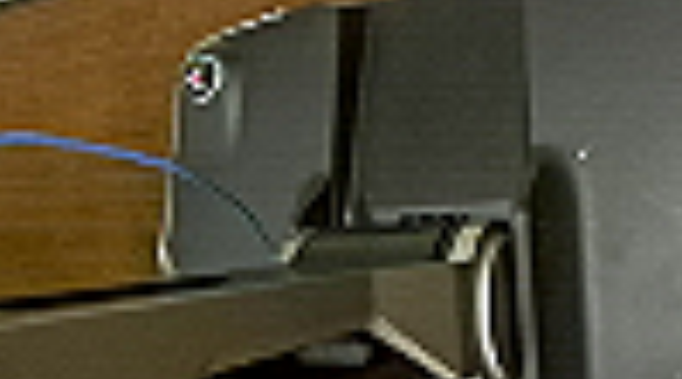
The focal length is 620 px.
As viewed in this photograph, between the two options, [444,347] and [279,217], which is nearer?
[444,347]

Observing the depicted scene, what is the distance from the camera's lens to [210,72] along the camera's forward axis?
693 mm

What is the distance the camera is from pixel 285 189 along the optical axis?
61.2 centimetres

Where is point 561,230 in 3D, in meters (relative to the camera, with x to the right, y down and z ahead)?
(0.161, 0.030, 0.440)

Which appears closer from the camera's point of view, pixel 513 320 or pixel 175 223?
pixel 513 320

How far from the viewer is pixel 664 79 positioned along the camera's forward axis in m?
0.42

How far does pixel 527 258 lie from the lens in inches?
16.33

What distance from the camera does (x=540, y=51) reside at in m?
0.47

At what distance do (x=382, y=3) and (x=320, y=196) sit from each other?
216 mm

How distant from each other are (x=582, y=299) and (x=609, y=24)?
0.678 feet

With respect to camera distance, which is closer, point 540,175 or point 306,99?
point 540,175

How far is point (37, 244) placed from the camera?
1.23 meters

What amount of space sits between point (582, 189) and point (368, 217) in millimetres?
211

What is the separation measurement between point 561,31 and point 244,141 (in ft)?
1.12

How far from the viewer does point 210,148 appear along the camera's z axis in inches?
27.20

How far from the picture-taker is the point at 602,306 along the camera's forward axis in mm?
416

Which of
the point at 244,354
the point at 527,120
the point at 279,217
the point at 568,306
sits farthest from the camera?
the point at 279,217

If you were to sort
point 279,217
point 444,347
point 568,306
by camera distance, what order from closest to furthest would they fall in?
point 444,347 → point 568,306 → point 279,217

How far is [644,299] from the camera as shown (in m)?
0.40

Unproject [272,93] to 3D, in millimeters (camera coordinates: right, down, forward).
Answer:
(-70, -100, 648)

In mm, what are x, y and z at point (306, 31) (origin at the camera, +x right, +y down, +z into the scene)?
(-34, -162, 635)

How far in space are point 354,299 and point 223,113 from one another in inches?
16.19

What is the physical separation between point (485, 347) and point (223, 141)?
15.36 inches
